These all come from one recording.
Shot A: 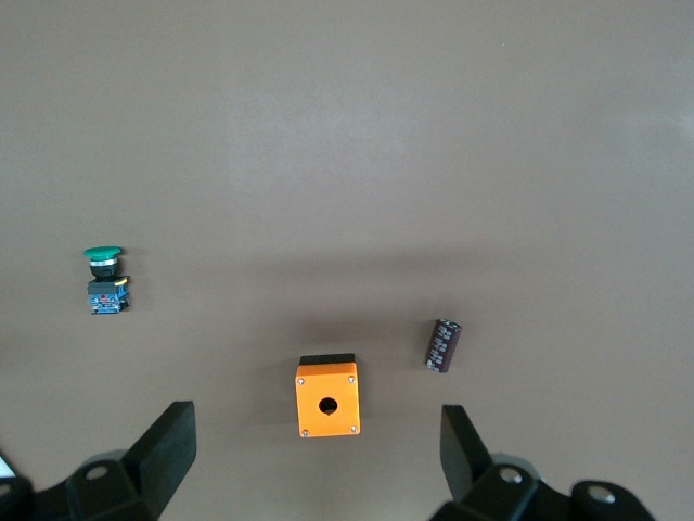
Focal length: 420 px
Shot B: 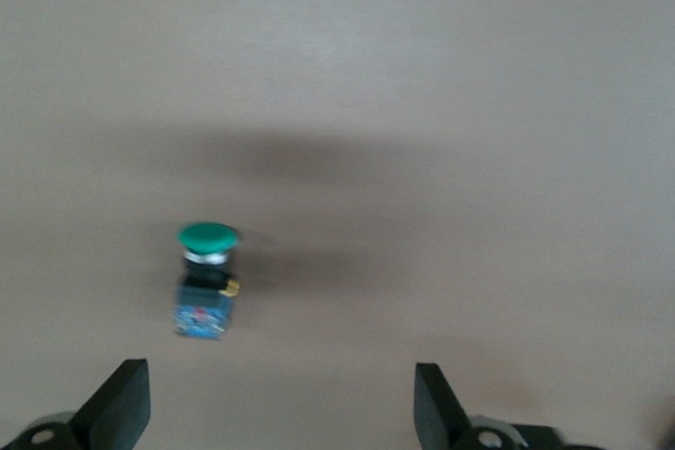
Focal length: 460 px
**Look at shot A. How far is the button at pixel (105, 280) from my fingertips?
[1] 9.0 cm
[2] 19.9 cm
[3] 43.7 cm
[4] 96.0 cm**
[3]

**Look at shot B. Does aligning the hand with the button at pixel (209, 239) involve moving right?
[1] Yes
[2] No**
[2]

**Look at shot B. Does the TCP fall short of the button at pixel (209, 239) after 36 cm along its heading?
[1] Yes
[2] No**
[2]

